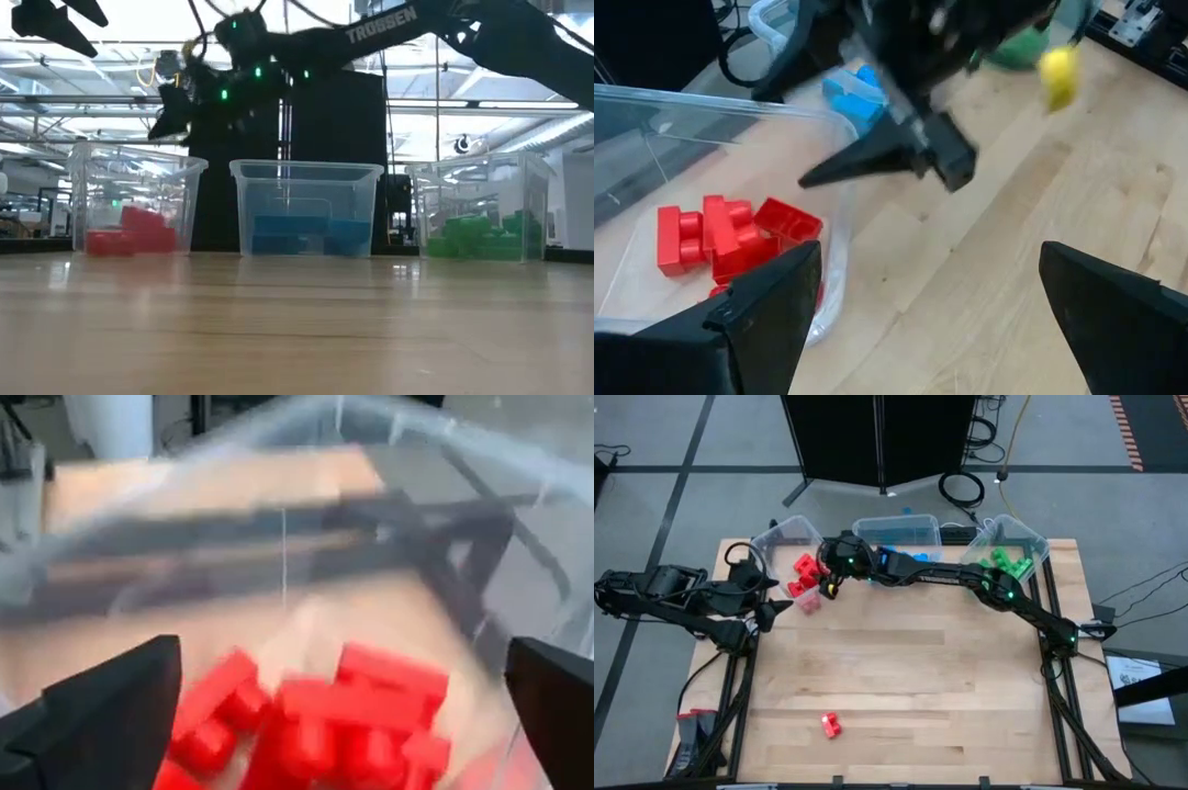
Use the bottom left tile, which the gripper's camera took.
**Question:** how much distance between gripper fingers and the red bin at (331, 739)
I need it in m.
**Answer:** 0.150 m

